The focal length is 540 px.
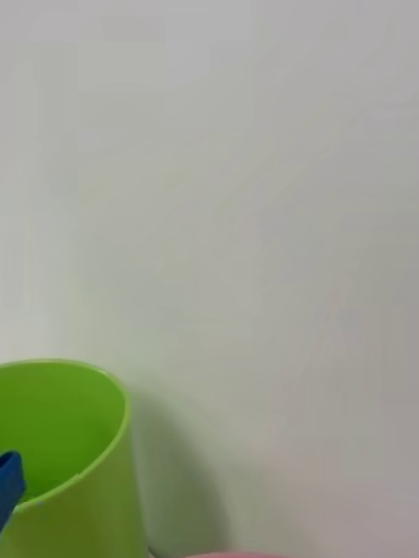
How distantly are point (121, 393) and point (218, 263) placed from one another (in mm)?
119

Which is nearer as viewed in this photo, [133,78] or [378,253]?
[378,253]

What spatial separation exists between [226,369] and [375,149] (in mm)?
164

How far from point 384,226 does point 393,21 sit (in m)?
0.076

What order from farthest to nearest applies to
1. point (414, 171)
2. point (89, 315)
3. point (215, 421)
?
point (89, 315) > point (215, 421) > point (414, 171)

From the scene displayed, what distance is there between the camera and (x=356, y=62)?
0.684ft

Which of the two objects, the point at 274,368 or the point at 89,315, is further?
the point at 89,315

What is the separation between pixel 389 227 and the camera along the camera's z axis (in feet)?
0.716

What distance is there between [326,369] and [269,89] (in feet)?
0.445

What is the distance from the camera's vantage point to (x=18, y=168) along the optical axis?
1.463ft

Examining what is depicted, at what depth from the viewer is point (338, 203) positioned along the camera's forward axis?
0.233 metres

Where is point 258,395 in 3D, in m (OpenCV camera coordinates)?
(0.028, 0.068, 0.311)

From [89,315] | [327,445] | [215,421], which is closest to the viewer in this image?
[327,445]

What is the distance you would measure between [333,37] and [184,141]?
10.3cm

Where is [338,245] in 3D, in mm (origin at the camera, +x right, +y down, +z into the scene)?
(58, -15, 239)

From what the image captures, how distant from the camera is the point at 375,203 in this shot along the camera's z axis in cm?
22.0

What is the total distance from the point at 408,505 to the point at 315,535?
0.081m

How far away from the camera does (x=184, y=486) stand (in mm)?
410

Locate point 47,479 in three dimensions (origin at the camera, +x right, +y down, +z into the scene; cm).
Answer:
(-13.1, 16.2, 42.7)

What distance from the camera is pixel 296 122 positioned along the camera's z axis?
23.6 centimetres

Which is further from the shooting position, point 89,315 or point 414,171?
point 89,315

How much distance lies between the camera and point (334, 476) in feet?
0.935

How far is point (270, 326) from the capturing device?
0.286 m
